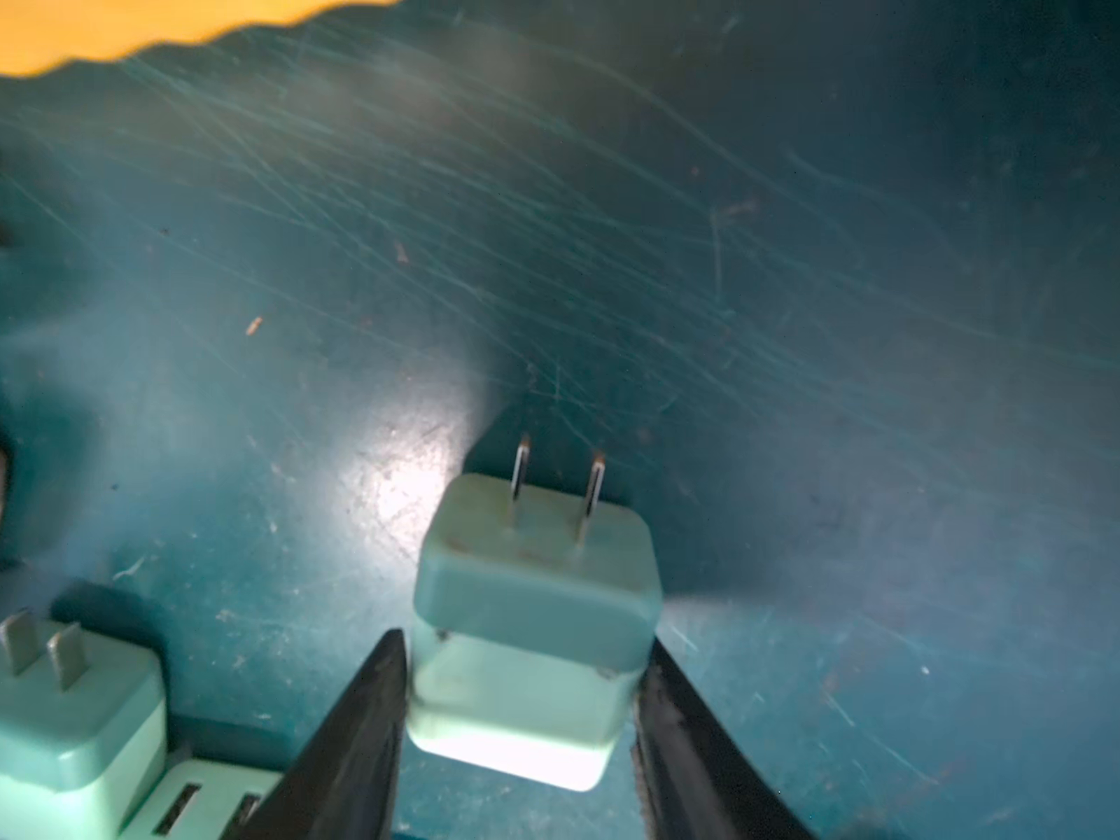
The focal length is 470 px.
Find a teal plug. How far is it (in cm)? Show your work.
Location: (537, 593)
Opposite edges: (417, 581), (653, 640)
Apparent size = sqrt((653 - 417)^2 + (640 - 581)^2) = 243 px
Actual size ≈ 4.0 cm
Depth = focal length * actual size / apparent size = 470 * 4.0 / 243 = 7.7 cm
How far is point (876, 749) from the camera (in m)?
0.11
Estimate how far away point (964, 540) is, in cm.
9.0
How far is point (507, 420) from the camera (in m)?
0.09
